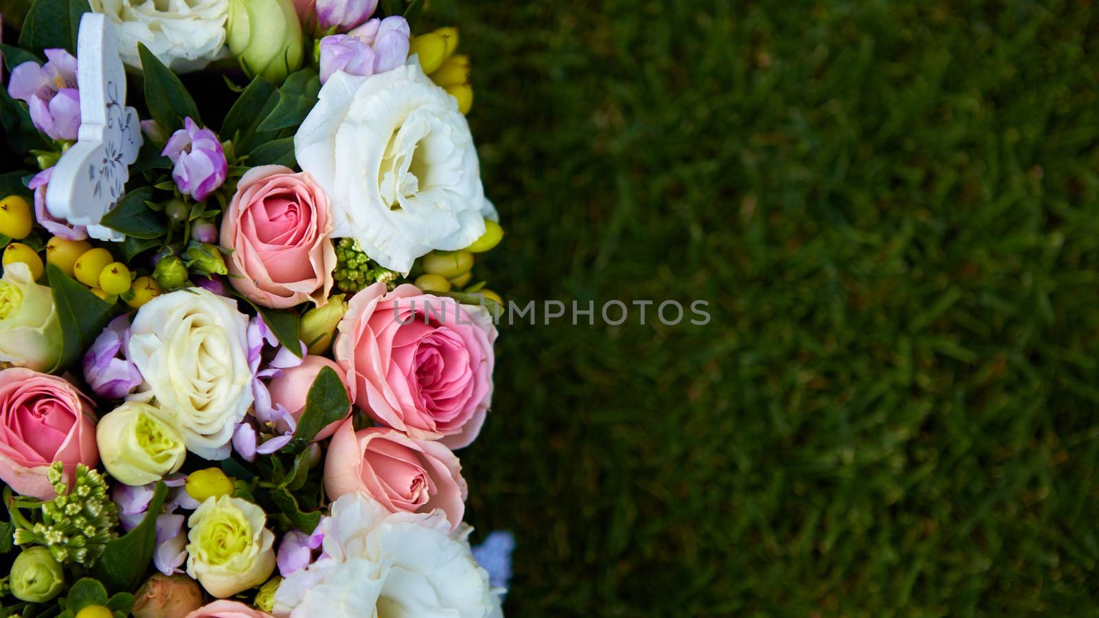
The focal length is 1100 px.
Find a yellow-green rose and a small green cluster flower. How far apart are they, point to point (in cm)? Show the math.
Yellow-green rose: pixel (229, 546), depth: about 35.7 cm
Small green cluster flower: pixel (75, 518), depth: about 35.2 cm
Difference in the image plane: about 4.9 cm
Depth difference = 35.7 - 35.2 = 0.5 cm
Distance = sqrt(difference in the image plane^2 + depth difference^2) = sqrt(4.9^2 + 0.5^2) = 4.9 cm
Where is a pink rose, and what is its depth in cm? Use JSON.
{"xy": [417, 363], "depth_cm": 39.5}
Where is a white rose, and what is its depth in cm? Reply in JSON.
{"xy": [395, 164], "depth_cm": 38.8}
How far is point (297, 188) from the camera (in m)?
0.384
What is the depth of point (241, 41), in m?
0.397
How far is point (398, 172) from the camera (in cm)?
39.2
